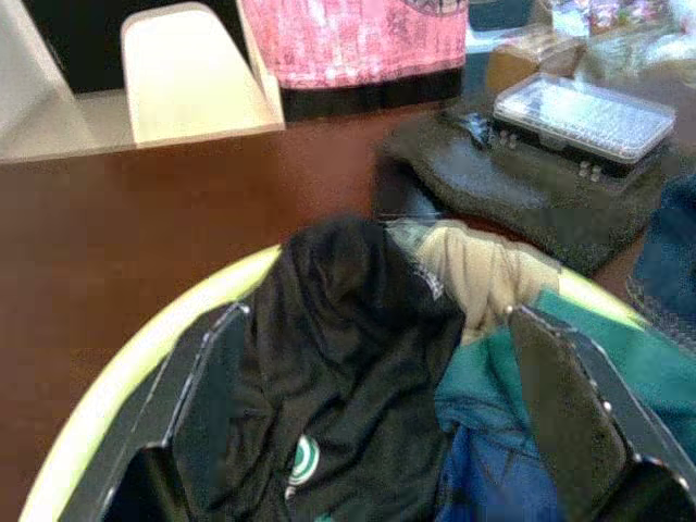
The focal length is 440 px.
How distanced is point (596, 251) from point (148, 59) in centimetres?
98.1

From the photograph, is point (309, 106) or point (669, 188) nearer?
point (669, 188)

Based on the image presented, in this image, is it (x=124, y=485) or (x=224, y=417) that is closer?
(x=124, y=485)

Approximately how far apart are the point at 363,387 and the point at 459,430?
0.061m

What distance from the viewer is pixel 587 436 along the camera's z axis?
75 mm

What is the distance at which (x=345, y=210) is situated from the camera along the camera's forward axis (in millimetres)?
480

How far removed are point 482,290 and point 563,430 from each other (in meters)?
0.193

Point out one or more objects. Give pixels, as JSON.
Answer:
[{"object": "black clothes", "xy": [348, 326]}]

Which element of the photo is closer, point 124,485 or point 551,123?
point 124,485

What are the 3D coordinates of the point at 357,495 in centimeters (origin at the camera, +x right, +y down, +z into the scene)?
(0.3, 12.4, 23.4)

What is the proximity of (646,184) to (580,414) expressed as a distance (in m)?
0.445

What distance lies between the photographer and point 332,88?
0.669m

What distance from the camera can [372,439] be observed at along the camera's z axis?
25.4cm

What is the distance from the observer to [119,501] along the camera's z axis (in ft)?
0.198

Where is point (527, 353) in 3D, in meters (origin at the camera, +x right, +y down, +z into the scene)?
(0.041, 0.021, 0.102)

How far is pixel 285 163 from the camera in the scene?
56.7cm

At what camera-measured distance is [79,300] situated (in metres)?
0.421

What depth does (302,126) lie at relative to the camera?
2.082ft
